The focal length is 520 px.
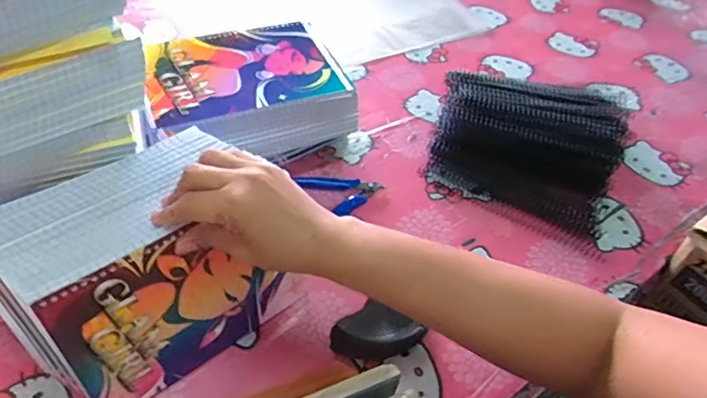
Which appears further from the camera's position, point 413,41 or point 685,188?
point 413,41

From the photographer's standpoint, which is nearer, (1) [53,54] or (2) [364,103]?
(1) [53,54]

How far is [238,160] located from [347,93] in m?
0.226

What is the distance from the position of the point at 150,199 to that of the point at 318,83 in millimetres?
239

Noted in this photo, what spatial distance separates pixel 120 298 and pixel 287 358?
6.34 inches

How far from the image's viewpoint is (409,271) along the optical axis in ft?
1.180

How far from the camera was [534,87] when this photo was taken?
706 millimetres

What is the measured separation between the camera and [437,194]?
61.6 centimetres

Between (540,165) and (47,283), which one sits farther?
(540,165)

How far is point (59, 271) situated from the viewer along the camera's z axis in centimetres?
34.8

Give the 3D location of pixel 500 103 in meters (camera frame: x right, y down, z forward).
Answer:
(0.187, -0.121, 0.663)

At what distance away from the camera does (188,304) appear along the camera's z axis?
1.375ft

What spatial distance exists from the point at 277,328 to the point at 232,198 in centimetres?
19.1

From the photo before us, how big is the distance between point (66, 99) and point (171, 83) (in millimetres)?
167

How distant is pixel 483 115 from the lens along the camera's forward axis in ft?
2.120

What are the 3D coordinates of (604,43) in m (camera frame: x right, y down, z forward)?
(0.419, -0.260, 0.874)

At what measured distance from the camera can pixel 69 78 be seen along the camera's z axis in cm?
38.6

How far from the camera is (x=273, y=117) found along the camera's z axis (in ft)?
1.797

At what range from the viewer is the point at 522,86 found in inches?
27.70

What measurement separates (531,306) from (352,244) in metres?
0.128

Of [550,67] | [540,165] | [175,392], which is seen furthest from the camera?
[550,67]

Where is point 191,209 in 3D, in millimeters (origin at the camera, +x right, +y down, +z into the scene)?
(-109, 7, 352)

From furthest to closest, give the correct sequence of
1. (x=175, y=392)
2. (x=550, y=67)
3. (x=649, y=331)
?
(x=550, y=67), (x=175, y=392), (x=649, y=331)
